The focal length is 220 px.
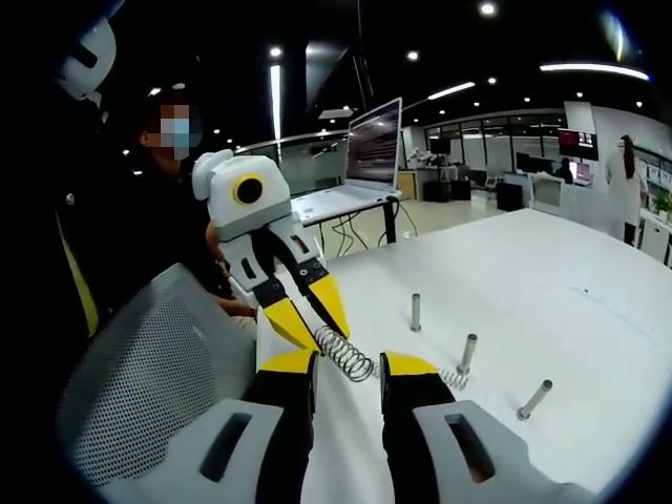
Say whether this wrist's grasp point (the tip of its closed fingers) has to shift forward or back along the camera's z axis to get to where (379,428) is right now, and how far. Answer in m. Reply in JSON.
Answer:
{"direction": "forward", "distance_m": 0.045}

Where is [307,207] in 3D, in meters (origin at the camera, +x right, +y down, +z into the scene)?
(-0.100, -0.130, 0.573)

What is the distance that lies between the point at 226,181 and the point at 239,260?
0.222 ft

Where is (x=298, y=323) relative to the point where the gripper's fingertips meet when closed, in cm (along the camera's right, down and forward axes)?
(-3.5, -1.6, 1.8)

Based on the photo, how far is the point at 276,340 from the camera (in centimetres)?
31.9

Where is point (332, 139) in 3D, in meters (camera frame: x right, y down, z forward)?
(-0.349, -3.205, 5.472)

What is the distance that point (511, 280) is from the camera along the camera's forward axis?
35.1cm

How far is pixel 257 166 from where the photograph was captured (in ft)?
0.530

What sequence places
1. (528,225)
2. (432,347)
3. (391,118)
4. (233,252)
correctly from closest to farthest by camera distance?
(233,252), (432,347), (391,118), (528,225)

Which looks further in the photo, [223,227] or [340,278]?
[340,278]

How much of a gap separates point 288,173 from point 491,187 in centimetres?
530.7

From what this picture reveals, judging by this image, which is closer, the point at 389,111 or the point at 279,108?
the point at 389,111

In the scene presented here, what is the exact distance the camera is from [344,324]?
14.8cm

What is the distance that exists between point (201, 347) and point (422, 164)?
18.207ft

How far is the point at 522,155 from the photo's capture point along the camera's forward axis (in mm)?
3408

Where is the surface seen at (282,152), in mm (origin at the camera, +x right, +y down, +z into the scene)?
(-1750, -2922, 5615)

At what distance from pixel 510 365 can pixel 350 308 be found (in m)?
0.273

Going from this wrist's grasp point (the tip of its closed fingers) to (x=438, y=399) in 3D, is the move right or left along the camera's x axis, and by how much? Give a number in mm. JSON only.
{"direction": "right", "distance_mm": 29}

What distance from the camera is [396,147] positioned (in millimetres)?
467

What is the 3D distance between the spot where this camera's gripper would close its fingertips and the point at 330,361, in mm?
165

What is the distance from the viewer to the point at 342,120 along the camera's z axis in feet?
17.888

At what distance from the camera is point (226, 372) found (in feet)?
0.740

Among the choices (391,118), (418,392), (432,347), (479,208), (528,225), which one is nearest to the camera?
(418,392)

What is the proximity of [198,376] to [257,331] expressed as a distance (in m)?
0.165

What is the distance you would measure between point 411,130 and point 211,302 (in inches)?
267.11

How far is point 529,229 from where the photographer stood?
57.3 cm
